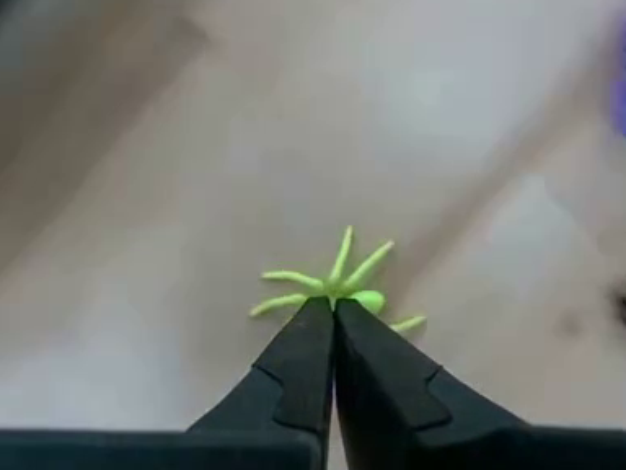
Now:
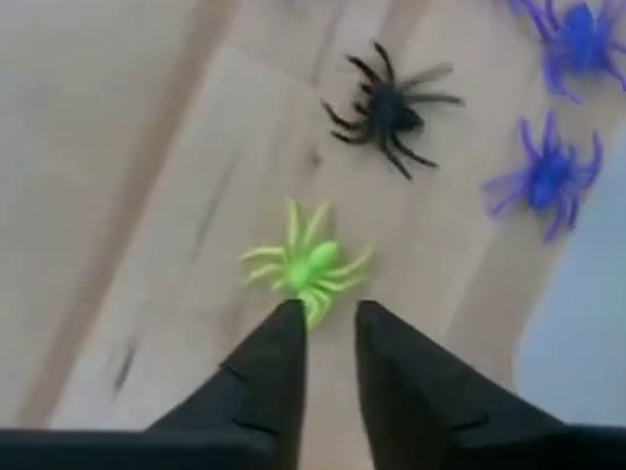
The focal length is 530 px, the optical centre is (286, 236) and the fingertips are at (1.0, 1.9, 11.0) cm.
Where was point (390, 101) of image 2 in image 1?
out of view
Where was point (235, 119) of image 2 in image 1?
[507, 258]
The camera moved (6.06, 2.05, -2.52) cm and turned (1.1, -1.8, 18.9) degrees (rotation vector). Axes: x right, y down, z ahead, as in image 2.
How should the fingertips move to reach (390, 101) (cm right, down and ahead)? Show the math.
In image 1: out of view, so can't triangulate
Depth by eye ≈ 13.3 cm
Right of the camera = (x − centre x) × depth / focal length = (390 − 286) × 13.3 / 530 = 2.6 cm
Down from the camera = (y − centre y) × depth / focal length = (101 − 236) × 13.3 / 530 = -3.4 cm
From the fingertips = (right, down, depth) − fingertips = (2.6, -3.4, 13.3) − (1.0, 1.9, 11.0) = (1.6, -5.3, 2.3) cm
Is that point where the fingertips would close? no
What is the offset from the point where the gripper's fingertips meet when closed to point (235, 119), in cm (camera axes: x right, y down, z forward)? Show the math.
In image 1: (507, 258)
Lens distortion: small
Corrected for the turn = (507, 258) rotated by (-1.1, 1.8, -18.9) degrees = (523, 192)
Disparity in x = 523 − 235 = 288 px
Pixels from centre = 523 − 286 = 237 px
Depth = (focal length × move right − pixels from centre × move ahead) / disparity = (530 × 6.06 − 237 × (-2.52)) / 288 = (3211.8 − (-597.24)) / 288 = 3809.04 / 288 = 13.2 cm
Right of the camera = (x − centre x) × depth / focal length = (235 − 286) × 13.2 / 530 = -1.3 cm
Down from the camera = (y − centre y) × depth / focal length = (119 − 236) × 13.2 / 530 = -2.9 cm
From the fingertips = (right, down, depth) − fingertips = (-1.3, -2.9, 13.2) − (1.0, 1.9, 11.0) = (-2.3, -4.8, 2.2) cm
Is that point where the fingertips would close? no
